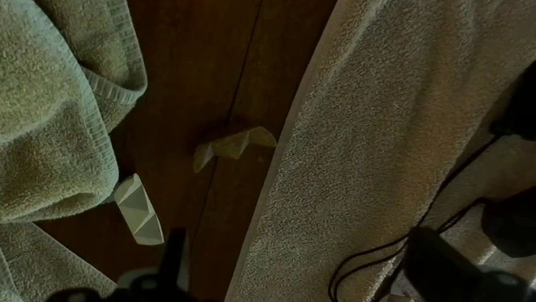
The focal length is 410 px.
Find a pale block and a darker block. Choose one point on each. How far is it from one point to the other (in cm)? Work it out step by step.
Pale block: at (140, 212), depth ≈ 35.9 cm
Darker block: at (234, 144), depth ≈ 34.7 cm
Difference across the image ≈ 10.1 cm
Depth difference = 35.9 - 34.7 = 1.2 cm
Total distance = sqrt(difference across the image^2 + depth difference^2) = sqrt(10.1^2 + 1.2^2) = 10.2 cm
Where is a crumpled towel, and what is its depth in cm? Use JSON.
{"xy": [42, 134], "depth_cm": 28.8}
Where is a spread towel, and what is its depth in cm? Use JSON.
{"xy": [330, 173], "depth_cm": 40.1}
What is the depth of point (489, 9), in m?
0.349
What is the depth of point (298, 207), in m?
0.414
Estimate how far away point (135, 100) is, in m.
0.315
